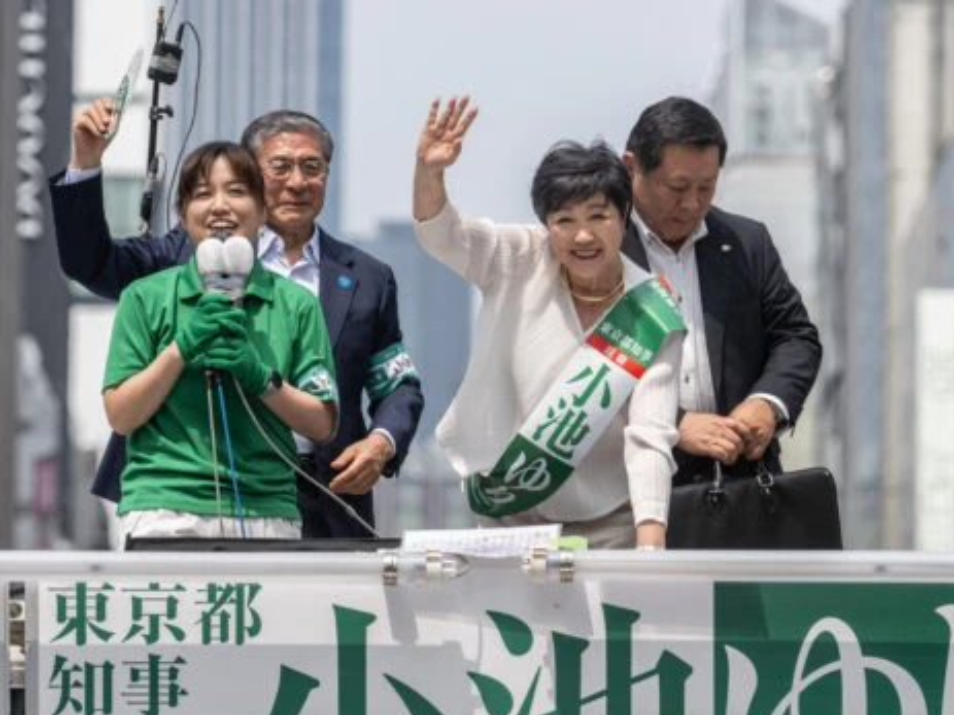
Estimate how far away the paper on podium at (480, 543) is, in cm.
1021.1
